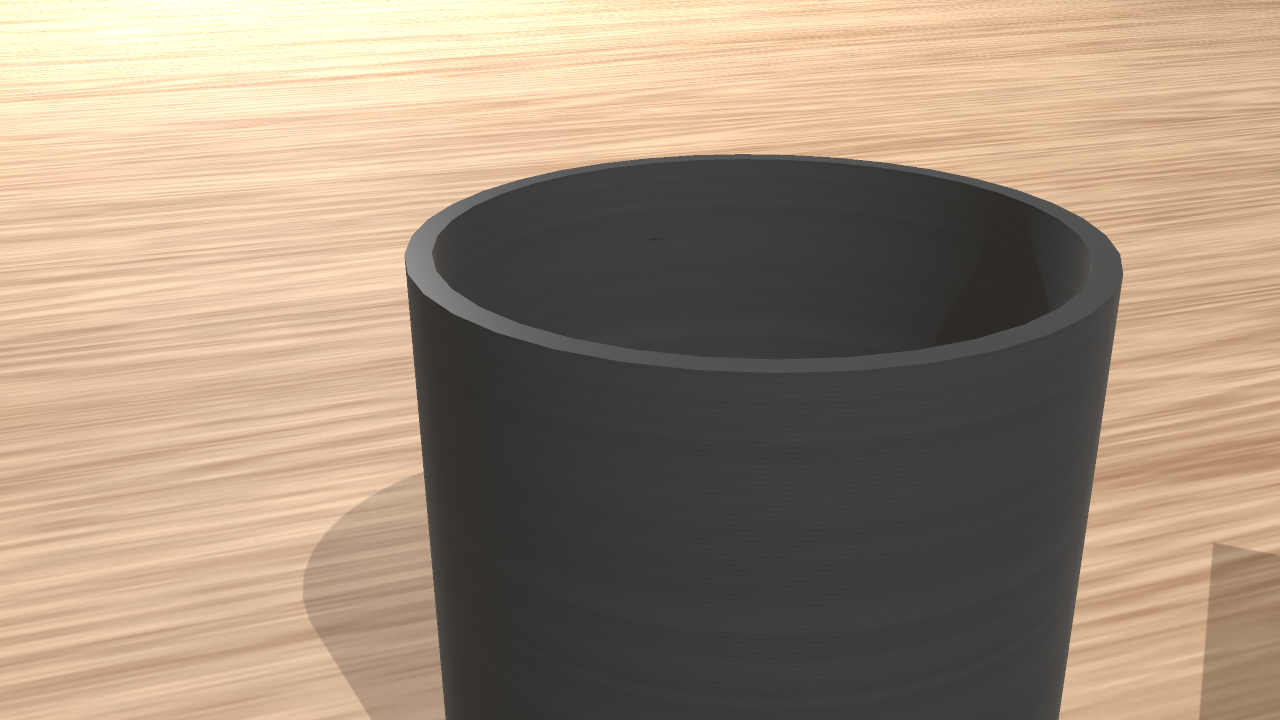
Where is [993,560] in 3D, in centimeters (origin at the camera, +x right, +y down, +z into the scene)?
(3.4, 1.9, 12.1)

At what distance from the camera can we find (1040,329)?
4.54 inches

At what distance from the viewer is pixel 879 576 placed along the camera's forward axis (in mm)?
116

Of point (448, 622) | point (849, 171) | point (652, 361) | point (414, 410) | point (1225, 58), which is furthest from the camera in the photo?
point (1225, 58)

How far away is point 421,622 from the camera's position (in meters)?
0.21

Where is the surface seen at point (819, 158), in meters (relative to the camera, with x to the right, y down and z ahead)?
(0.025, -0.028, 0.177)

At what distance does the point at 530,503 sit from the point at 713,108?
495 mm

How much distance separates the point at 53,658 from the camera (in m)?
0.20

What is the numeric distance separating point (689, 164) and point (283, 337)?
0.18 metres

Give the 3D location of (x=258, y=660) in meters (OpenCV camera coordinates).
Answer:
(-0.061, 0.048, 0.199)

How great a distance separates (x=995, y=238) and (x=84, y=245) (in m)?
0.33

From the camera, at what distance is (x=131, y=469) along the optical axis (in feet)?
0.85

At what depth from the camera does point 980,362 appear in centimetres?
11.0

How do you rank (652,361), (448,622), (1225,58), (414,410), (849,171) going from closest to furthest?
1. (652,361)
2. (448,622)
3. (849,171)
4. (414,410)
5. (1225,58)

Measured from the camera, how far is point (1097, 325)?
0.12 metres

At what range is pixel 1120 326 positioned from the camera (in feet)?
1.08

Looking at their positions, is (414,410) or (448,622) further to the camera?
(414,410)

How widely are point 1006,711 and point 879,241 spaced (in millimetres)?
70

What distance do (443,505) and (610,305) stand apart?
0.177 feet

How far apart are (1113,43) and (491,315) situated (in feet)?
2.40

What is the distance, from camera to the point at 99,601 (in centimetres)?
21.5

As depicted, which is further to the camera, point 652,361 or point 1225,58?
point 1225,58
